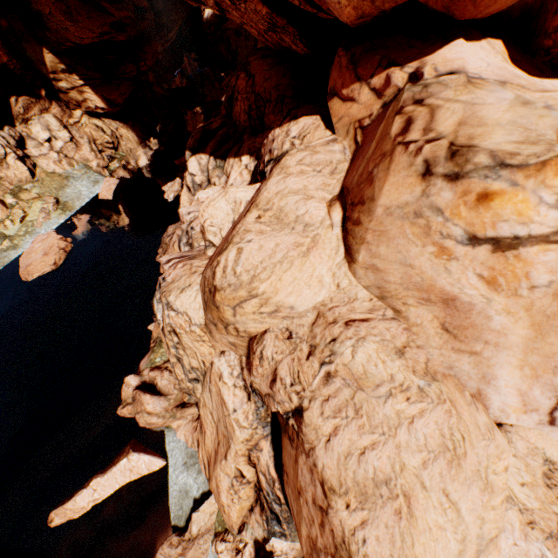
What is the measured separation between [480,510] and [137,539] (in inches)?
496

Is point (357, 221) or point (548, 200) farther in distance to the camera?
point (357, 221)

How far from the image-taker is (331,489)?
4.80 meters

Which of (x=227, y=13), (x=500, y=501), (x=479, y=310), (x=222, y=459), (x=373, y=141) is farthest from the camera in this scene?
(x=227, y=13)

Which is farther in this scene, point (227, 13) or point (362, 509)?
point (227, 13)

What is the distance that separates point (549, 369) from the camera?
16.6 feet

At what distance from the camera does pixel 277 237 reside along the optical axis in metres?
7.71

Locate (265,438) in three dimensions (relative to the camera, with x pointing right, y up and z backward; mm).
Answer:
(-417, -4906, -8602)

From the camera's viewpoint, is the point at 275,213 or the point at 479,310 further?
the point at 275,213

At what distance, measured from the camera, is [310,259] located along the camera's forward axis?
7.47 metres

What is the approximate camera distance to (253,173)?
15938 mm

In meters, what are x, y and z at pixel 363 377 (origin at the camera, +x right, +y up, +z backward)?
(1.66, -1.95, -5.49)

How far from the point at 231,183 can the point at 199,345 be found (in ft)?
33.7

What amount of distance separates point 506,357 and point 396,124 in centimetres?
560

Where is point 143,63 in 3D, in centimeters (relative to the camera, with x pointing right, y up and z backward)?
(-1446, 2302, -2977)

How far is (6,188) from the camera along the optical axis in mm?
25500

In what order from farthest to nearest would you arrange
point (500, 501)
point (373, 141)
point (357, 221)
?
point (373, 141) → point (357, 221) → point (500, 501)

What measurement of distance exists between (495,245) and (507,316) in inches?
53.5

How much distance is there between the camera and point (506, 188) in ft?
15.9

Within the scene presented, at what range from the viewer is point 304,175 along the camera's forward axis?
880 centimetres

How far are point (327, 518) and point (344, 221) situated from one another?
661 cm

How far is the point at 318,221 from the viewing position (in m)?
7.89

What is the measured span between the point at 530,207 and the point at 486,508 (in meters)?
4.97
